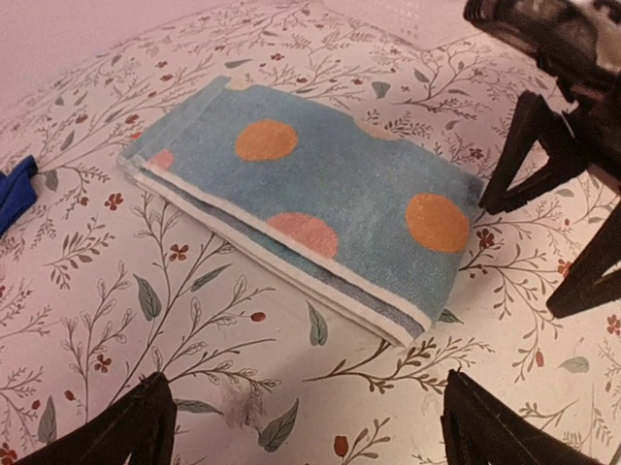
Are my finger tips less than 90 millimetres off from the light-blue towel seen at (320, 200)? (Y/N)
N
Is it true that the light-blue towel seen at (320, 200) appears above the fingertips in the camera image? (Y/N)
Y
